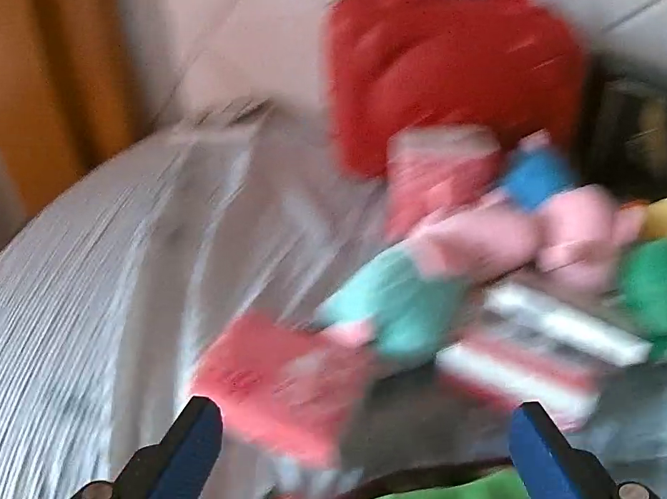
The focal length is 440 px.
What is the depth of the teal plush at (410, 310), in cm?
32.9
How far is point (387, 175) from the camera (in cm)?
50.3
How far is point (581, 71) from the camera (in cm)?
39.3
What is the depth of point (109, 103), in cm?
63.1
